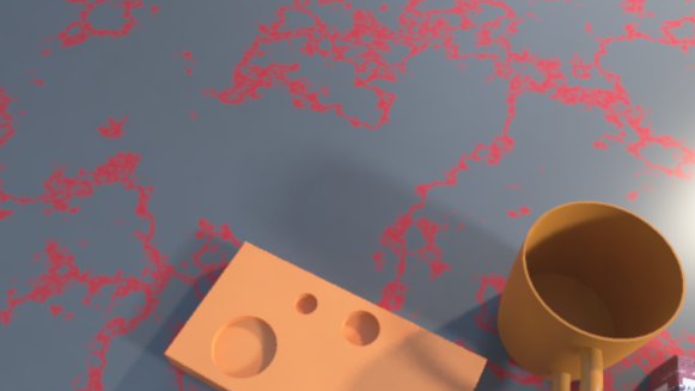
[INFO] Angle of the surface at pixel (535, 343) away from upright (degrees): 3
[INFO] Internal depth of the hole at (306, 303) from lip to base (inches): 0.2
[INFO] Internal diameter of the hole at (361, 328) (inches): 0.9
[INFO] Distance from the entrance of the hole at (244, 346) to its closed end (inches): 0.2
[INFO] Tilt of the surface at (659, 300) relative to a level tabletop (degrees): 89
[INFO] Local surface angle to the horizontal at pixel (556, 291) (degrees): 0
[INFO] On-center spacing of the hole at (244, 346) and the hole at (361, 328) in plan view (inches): 2.7
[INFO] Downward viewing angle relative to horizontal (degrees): 55
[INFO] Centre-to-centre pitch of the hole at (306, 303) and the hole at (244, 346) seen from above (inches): 1.7
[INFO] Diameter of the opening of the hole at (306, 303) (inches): 0.6
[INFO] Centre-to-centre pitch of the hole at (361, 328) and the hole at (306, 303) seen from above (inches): 1.4
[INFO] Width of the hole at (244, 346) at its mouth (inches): 1.5
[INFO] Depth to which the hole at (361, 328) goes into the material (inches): 0.3
